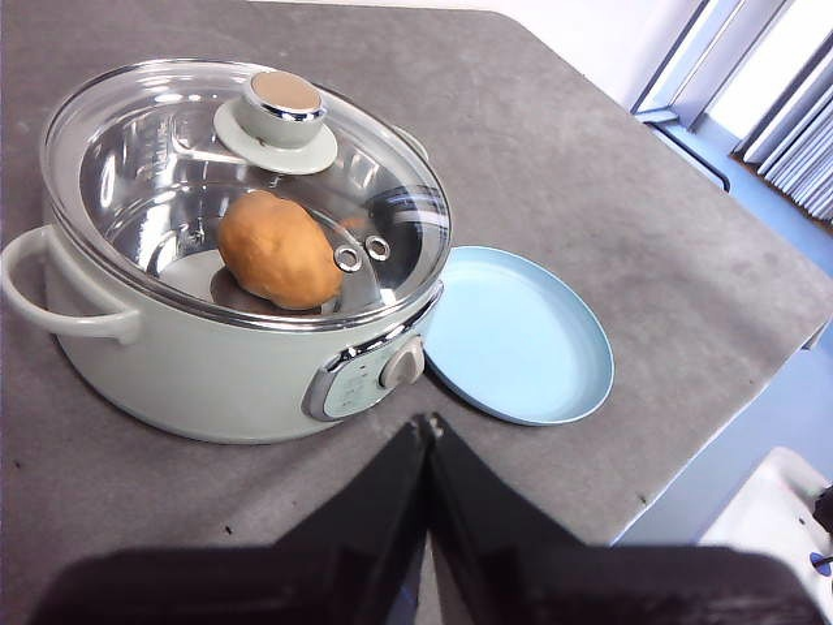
Which way sideways should the lid move so that it sits halfway across the photo horizontally? Return JSON.
Answer: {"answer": "right"}
Which horizontal direction should the potato be moved so that it is in the centre of the image, not off to one side? Return JSON.
Answer: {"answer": "right"}
